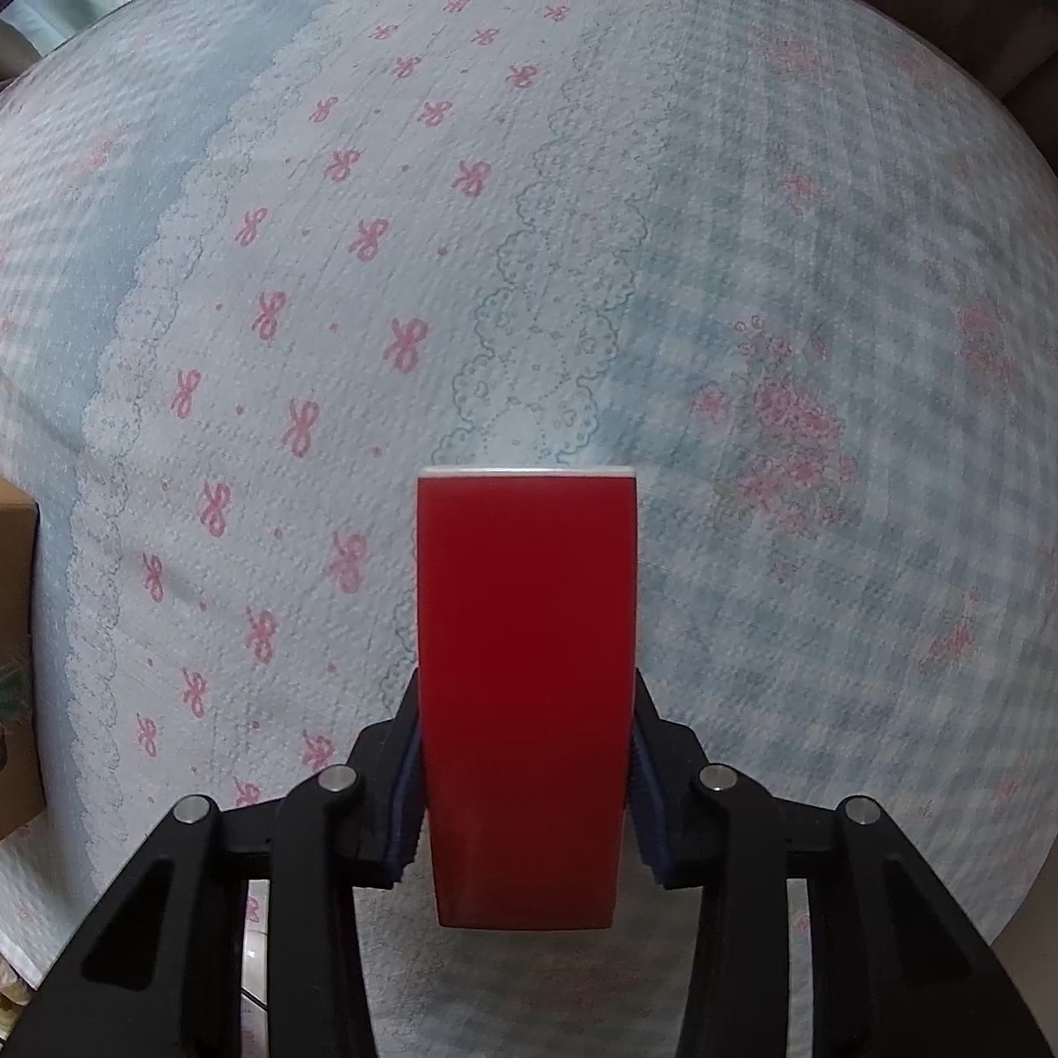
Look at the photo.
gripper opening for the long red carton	4 centimetres
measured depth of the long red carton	9 centimetres
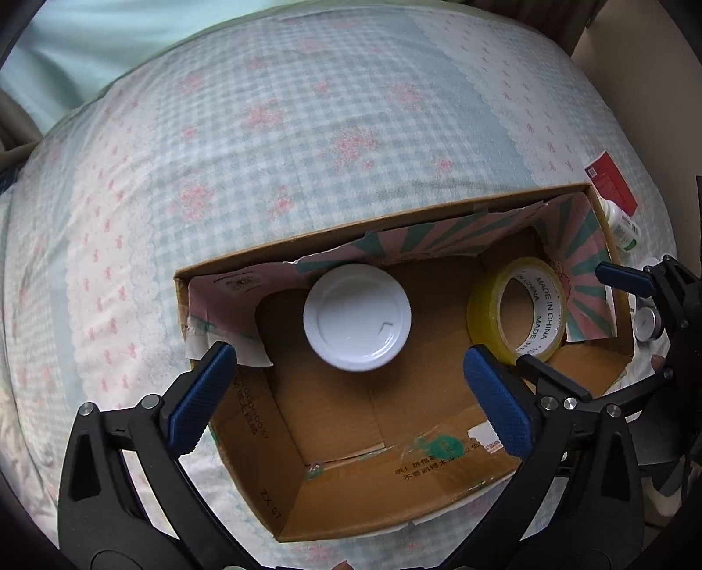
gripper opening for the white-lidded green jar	7 centimetres
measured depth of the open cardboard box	13 centimetres
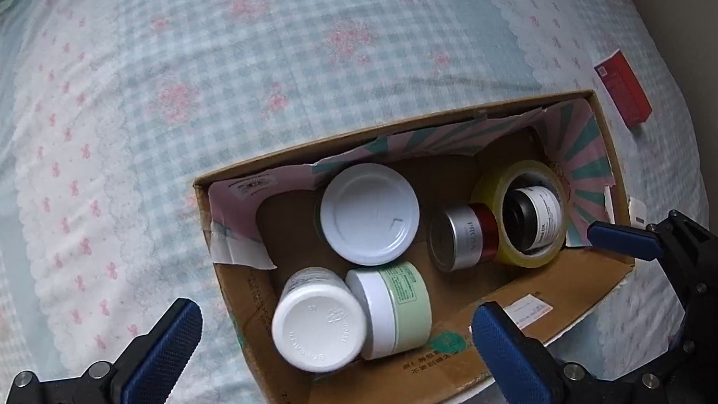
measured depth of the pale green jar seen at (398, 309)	19 centimetres
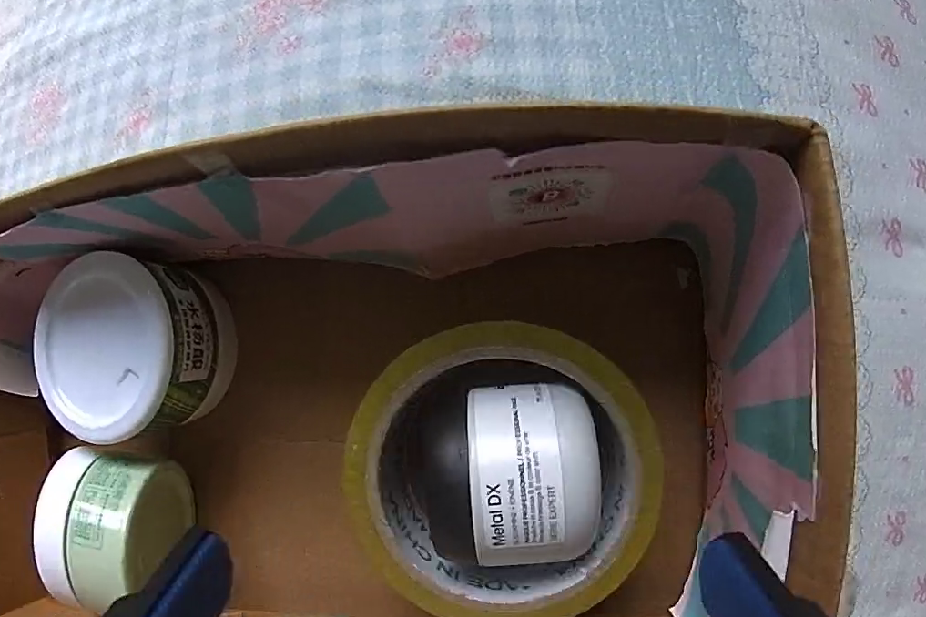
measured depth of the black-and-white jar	15 centimetres
